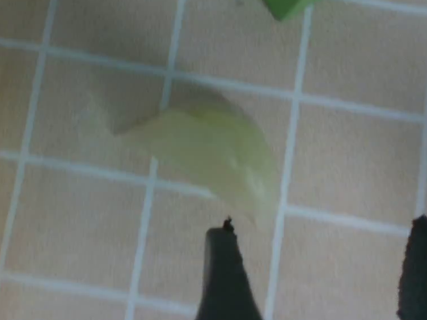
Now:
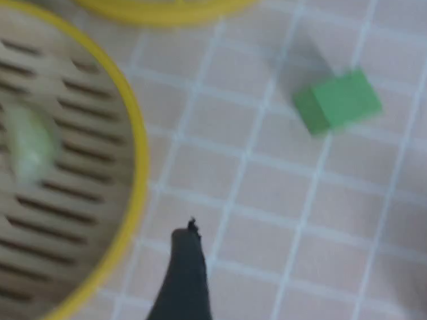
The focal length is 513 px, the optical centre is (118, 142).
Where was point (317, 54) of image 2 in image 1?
out of view
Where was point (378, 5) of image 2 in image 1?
out of view
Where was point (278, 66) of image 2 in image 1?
out of view
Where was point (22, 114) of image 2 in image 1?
out of view
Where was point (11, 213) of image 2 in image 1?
out of view
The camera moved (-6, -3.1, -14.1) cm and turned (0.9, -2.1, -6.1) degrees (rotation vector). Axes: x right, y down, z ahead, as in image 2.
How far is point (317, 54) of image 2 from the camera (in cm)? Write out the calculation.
Match in image 1: out of view, so can't triangulate
Depth ≈ 34.3 cm
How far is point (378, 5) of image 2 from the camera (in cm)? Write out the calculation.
Match in image 1: out of view, so can't triangulate
Depth ≈ 34.7 cm
